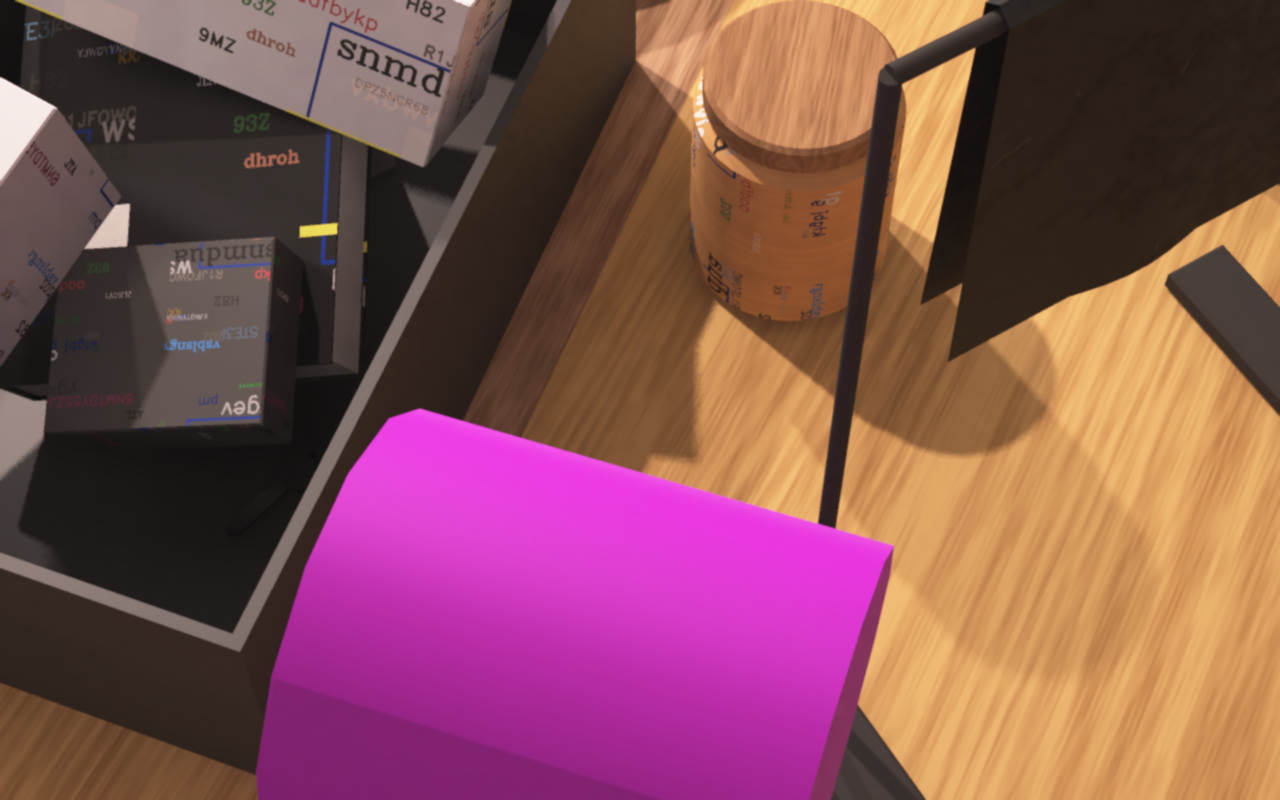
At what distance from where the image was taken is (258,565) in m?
0.926

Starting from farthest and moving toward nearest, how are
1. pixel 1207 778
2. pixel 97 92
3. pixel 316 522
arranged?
pixel 97 92, pixel 1207 778, pixel 316 522

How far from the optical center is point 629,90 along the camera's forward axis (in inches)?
41.58

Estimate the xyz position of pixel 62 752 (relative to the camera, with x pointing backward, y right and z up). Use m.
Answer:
(-0.888, -0.222, -0.136)

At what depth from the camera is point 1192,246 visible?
101.1cm

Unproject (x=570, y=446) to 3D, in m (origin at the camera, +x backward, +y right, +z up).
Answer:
(-0.958, -0.029, -0.019)

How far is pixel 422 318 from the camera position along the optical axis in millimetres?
864

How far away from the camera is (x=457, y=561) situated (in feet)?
1.472

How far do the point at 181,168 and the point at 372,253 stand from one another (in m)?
0.111

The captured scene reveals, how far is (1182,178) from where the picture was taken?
69.3 centimetres

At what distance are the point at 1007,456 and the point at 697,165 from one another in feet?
0.577

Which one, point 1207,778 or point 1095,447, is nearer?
point 1207,778

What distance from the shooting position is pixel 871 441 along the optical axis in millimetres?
959

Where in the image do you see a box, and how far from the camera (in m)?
[176, 346], 0.864 m

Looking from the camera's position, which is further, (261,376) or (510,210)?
(510,210)

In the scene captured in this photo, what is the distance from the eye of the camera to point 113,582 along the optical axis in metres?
0.922

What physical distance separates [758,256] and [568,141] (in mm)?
105

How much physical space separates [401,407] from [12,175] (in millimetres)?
165
